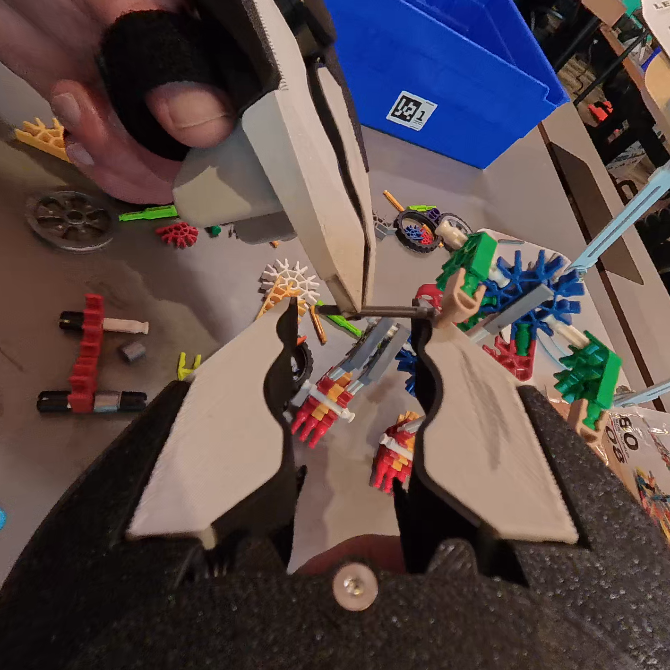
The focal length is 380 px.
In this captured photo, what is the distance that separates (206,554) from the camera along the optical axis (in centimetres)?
6.2

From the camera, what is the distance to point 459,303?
4.18 inches

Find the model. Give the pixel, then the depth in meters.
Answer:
(528,307), 0.129 meters

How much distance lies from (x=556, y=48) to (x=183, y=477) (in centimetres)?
131.6

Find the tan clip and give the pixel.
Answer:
[459,297]

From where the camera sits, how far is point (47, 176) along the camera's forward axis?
0.705 feet

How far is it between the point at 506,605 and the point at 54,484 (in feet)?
0.571

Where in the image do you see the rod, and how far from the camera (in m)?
[390, 311], 0.120 m

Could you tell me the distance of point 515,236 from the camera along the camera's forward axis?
1.336 feet

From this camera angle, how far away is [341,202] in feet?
0.375

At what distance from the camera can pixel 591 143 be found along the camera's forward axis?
685mm

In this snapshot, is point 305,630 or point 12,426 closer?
point 305,630

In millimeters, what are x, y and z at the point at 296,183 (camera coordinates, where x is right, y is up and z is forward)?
(-10, 43, 109)

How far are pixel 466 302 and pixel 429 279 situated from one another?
0.700 ft

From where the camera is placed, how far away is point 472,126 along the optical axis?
383mm

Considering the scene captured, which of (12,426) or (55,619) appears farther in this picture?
(12,426)

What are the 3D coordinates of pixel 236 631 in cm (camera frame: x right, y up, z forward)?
(-1.2, -3.7, 4.7)

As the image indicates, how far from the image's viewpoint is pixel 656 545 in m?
0.056

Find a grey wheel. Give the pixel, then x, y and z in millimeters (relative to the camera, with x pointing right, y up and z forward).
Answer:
[69,219], at (-133, 58, 204)

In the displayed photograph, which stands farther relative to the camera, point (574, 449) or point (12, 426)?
point (12, 426)

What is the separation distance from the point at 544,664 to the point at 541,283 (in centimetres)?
11.1
